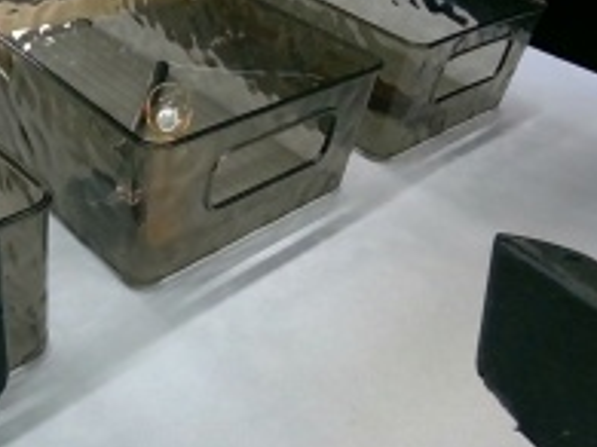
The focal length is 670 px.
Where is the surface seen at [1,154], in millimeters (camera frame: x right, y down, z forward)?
(-105, -25, 223)

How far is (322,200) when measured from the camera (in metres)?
0.373

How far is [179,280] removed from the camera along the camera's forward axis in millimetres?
299

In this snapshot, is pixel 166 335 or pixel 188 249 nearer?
pixel 166 335

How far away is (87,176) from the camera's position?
0.277 meters

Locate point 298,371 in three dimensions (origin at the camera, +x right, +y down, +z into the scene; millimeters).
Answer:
(-1, 60, 273)

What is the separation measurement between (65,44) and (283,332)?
0.289 meters

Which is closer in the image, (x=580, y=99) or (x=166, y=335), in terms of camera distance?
(x=166, y=335)

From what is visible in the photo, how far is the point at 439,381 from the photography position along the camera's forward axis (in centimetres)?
28.8

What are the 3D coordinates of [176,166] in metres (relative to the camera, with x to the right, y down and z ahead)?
(-0.048, -0.022, 0.253)

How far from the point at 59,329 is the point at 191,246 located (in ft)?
0.225

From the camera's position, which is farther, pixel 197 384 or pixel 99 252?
pixel 99 252

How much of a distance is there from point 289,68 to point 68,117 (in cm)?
14.9

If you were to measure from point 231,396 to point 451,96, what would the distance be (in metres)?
0.257

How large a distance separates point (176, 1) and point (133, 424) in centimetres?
28.7

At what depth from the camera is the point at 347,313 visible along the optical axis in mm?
307

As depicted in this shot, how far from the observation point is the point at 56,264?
0.288 metres

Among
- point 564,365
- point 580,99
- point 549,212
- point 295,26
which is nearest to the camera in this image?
point 564,365

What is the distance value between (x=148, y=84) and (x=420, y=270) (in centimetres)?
21.7

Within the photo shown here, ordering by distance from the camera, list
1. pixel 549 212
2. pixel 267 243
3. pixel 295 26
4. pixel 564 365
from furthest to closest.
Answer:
pixel 549 212
pixel 295 26
pixel 267 243
pixel 564 365

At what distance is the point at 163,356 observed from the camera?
0.865 feet

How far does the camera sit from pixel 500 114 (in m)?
0.500

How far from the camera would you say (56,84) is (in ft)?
0.871
